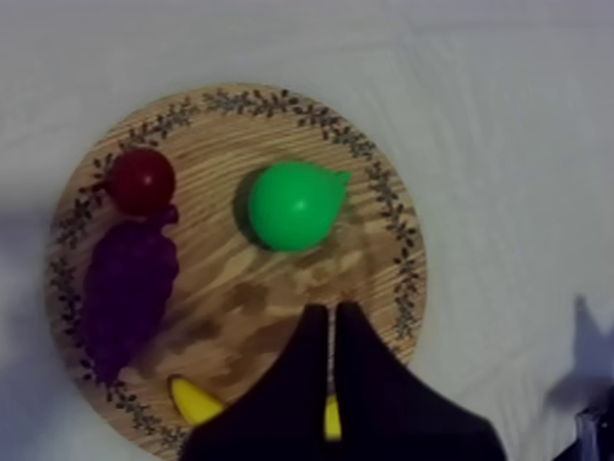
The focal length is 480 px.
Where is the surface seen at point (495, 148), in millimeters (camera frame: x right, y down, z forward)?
(204, -89, 482)

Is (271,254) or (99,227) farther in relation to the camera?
(271,254)

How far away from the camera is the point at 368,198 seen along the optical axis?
0.424m

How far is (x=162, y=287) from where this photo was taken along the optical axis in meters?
0.331

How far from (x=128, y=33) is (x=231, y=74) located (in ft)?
0.354

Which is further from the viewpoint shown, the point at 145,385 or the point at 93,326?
the point at 145,385

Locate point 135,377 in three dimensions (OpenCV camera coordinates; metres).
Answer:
(-0.141, 0.119, 0.357)

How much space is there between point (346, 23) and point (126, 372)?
0.390m

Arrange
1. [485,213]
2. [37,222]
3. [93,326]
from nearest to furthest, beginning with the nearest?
[93,326], [37,222], [485,213]

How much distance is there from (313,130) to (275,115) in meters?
0.037

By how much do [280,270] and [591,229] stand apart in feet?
1.269

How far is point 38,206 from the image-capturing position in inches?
13.92

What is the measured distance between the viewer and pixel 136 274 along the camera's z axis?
320mm

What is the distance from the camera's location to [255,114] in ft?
1.332

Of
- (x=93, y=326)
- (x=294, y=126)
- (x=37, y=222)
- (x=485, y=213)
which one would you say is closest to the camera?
(x=93, y=326)

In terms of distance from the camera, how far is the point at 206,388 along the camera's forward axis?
0.376 meters

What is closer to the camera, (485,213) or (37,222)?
(37,222)

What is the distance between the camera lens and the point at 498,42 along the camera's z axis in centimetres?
50.9

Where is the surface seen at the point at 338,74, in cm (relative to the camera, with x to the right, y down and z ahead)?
(3.0, -15.2, 44.5)

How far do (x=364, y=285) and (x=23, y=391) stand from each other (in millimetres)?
315

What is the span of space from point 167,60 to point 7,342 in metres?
0.285

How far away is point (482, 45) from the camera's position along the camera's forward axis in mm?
500

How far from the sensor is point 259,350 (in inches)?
15.43
